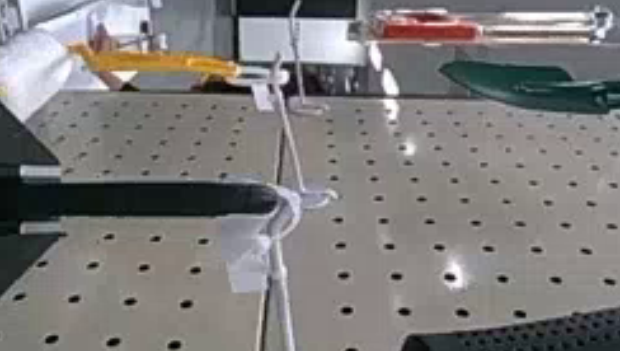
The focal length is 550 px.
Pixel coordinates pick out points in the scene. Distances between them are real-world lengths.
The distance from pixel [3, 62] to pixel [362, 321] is 24 cm.
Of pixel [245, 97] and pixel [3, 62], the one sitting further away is pixel [245, 97].
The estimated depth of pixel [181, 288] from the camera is 29 cm.
